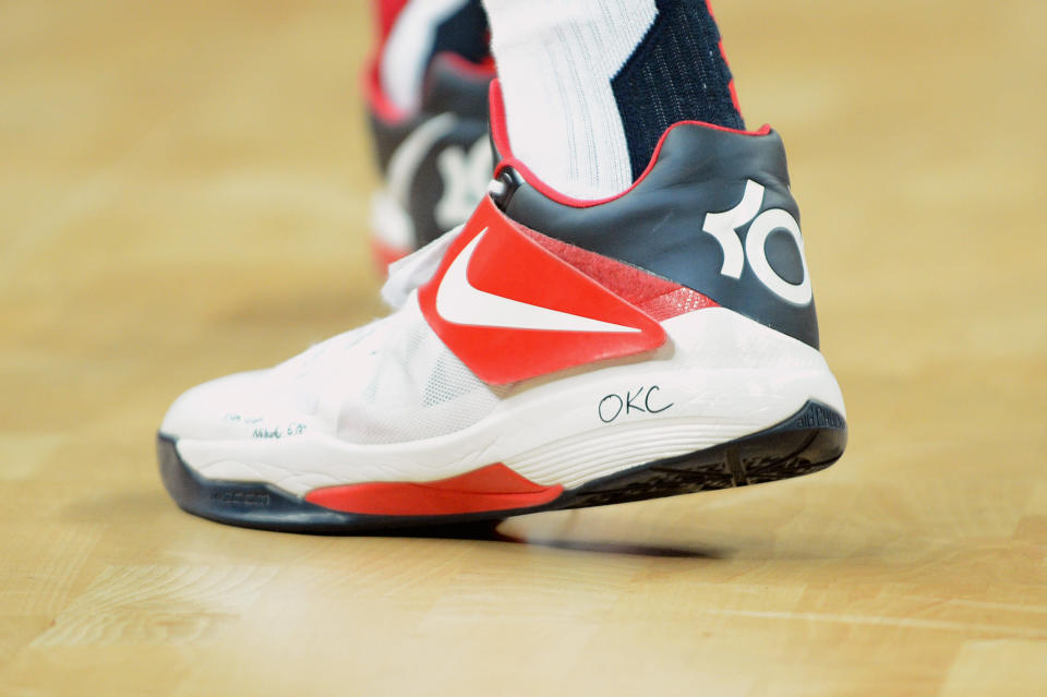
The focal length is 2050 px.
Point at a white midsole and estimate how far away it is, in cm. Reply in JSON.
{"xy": [575, 417], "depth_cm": 100.0}
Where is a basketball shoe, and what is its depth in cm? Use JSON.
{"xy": [540, 360], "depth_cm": 100.2}
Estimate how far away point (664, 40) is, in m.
1.016
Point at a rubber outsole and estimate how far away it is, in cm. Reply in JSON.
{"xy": [637, 483], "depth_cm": 99.4}
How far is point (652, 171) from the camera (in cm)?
98.7
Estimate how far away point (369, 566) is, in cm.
102.0
